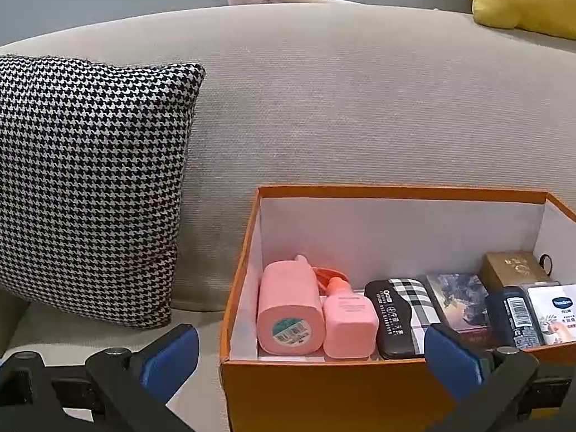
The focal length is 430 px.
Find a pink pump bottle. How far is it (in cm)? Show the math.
Location: (348, 321)
Opposite edges: (324, 318), (377, 316)
Size in pixels = √((377 - 324)² + (318 - 316)²) = 53 px
Actual size ≈ 4.2 cm
Depth = focal length · actual size / size in pixels = 430 · 4.2 / 53 = 34.1 cm
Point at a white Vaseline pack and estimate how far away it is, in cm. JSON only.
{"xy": [560, 313], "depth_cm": 30.0}
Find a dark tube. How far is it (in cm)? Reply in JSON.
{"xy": [513, 316], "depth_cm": 30.5}
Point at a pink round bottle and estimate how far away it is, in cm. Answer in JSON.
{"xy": [290, 310], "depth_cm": 32.5}
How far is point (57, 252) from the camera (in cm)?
32.5
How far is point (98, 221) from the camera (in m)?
0.315
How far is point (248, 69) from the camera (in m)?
0.375
